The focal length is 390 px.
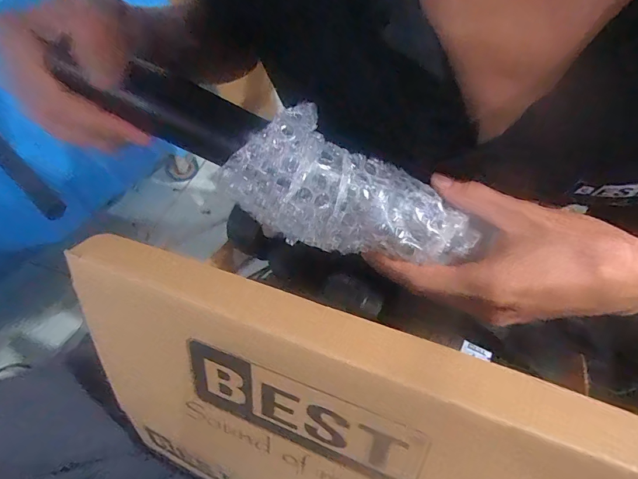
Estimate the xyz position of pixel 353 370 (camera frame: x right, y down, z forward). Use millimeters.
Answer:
(14, 54, 164)

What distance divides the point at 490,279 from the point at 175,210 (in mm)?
769

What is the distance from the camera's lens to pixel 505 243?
229mm

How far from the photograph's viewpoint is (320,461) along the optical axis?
20.1 cm

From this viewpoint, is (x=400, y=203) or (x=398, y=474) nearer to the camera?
(x=398, y=474)

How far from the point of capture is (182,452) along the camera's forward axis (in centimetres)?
27.3

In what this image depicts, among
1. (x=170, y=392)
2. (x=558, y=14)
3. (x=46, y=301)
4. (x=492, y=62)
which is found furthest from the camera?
(x=46, y=301)

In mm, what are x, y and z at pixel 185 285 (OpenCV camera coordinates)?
(-63, 22, 184)

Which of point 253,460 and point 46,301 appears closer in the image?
point 253,460

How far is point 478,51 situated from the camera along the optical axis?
0.20 m

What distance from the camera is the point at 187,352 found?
200 mm

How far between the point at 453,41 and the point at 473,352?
26.6cm

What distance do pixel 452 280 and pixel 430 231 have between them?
0.103 ft

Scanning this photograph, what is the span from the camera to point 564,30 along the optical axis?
0.18 m

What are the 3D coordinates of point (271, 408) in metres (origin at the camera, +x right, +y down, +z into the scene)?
(-0.024, 0.084, 0.196)

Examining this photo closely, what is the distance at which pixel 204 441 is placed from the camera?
245 mm

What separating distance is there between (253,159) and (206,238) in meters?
0.64

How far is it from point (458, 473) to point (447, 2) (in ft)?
0.71

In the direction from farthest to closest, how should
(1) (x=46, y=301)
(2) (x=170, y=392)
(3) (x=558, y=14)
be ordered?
(1) (x=46, y=301) → (2) (x=170, y=392) → (3) (x=558, y=14)

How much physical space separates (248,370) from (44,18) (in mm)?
200

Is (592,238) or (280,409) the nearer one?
(280,409)

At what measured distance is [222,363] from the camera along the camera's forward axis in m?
0.19

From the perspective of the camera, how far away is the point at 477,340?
0.36m
